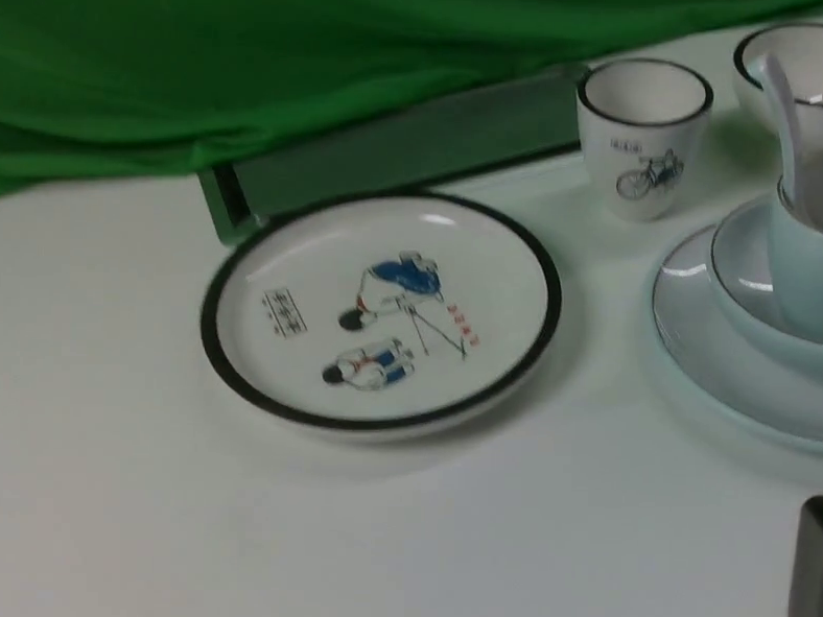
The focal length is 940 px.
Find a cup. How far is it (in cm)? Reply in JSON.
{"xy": [645, 98], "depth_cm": 55.8}
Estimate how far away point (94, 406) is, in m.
0.47
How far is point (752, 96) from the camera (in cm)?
59.8
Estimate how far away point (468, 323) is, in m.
0.50
